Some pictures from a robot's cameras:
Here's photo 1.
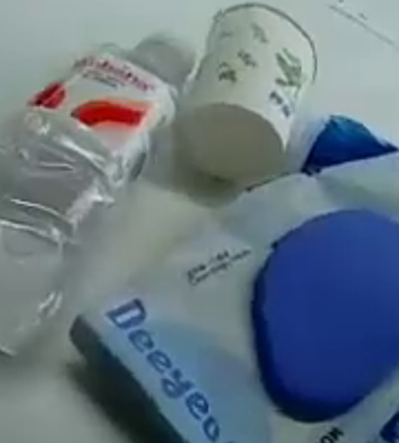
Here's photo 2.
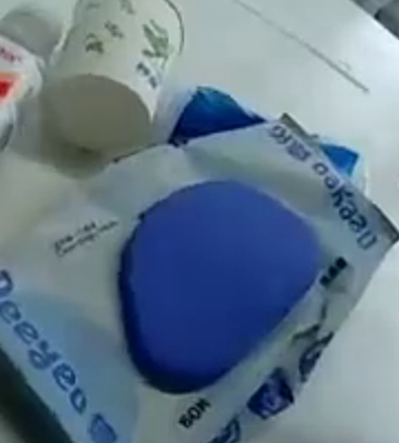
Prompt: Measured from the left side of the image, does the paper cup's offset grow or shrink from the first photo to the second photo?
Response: shrink

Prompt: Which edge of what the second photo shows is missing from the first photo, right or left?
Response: right

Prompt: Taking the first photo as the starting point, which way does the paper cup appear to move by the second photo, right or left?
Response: left

